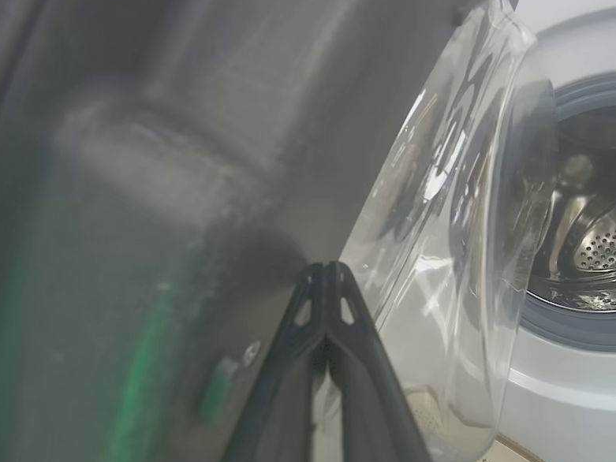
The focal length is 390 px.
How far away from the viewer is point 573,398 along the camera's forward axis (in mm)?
480

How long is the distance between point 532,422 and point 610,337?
0.532 ft

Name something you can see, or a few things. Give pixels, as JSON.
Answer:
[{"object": "door", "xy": [147, 165]}]

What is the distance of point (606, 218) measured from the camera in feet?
1.415

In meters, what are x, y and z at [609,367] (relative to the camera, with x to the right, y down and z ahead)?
(0.367, 0.168, 0.454)

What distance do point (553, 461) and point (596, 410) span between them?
0.109 m

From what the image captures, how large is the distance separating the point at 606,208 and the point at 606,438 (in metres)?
0.293

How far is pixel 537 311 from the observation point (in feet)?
1.586

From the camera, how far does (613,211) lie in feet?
1.393

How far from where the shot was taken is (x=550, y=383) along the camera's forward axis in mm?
493

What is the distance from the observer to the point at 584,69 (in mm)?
358

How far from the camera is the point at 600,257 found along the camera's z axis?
0.448 meters

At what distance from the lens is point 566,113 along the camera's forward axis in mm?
379

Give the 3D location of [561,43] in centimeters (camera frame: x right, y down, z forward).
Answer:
(25.4, -18.8, 35.9)
